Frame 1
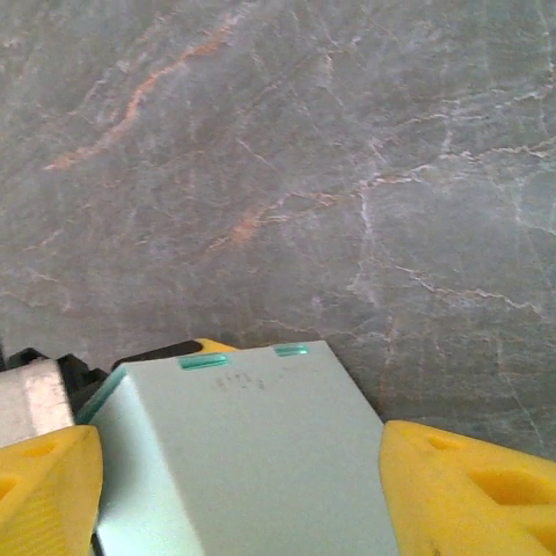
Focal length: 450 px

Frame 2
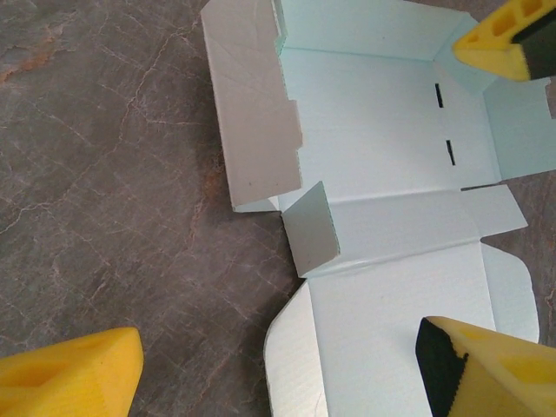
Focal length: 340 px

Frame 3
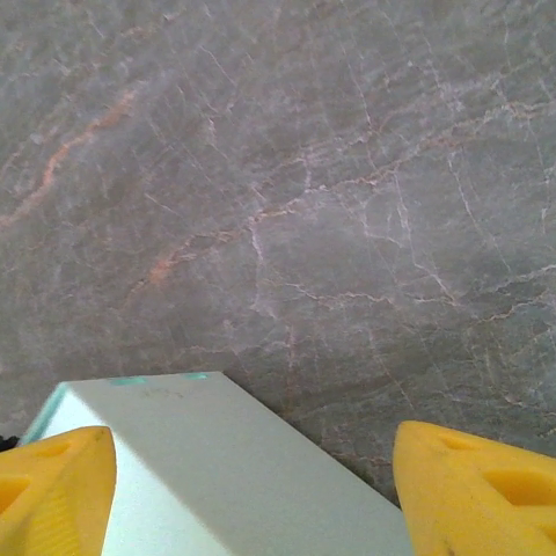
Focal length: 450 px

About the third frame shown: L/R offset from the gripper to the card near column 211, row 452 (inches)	left: 0.5
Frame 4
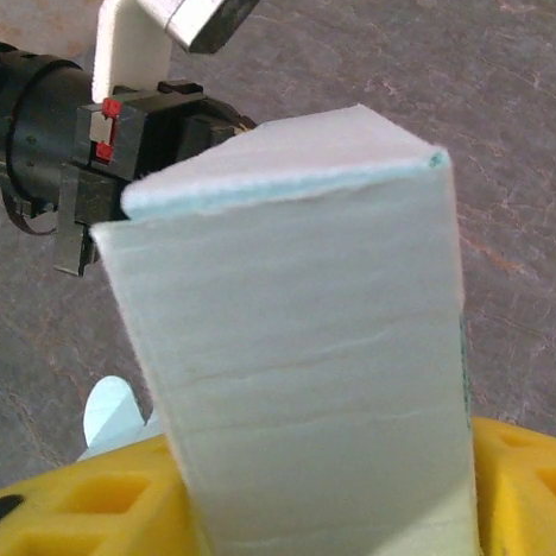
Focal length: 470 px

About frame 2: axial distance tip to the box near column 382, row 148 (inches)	6.2
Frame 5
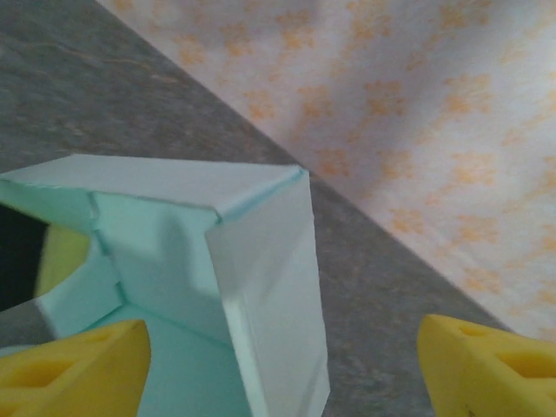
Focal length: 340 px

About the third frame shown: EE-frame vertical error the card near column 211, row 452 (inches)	down: 1.7
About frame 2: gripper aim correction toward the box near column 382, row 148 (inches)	right: 2.8 and up: 0.3
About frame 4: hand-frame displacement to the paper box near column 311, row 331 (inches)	left: 0.1, up: 1.6 and back: 0.8
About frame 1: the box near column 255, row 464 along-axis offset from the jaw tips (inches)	0.5
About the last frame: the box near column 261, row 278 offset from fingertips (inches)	left: 0.2, up: 0.5 and forward: 0.3
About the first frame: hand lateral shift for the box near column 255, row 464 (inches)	right: 0.2
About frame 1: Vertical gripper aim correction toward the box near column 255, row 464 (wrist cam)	down
